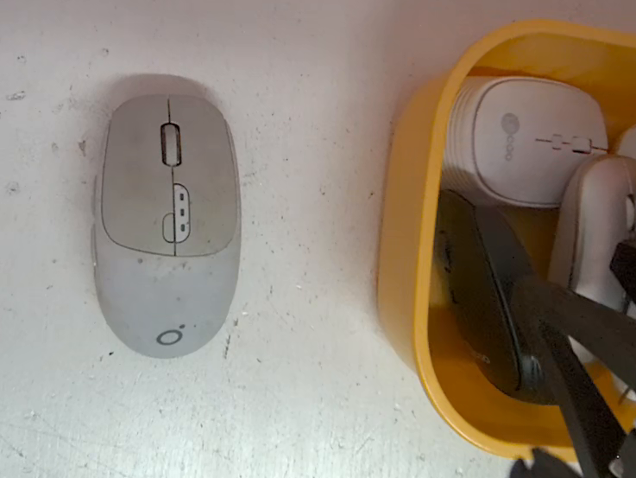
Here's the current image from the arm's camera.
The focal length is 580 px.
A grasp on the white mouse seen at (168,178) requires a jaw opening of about 60mm.
